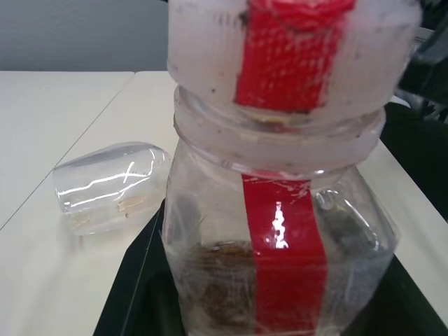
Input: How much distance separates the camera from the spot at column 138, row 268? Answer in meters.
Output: Somewhere near 0.063 meters.
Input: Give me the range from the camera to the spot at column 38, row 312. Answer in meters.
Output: Estimated at 0.182 meters.
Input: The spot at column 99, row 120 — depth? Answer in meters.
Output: That's 0.397 meters.
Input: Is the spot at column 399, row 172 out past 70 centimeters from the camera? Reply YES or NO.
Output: NO.
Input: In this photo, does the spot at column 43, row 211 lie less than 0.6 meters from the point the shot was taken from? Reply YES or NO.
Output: YES.
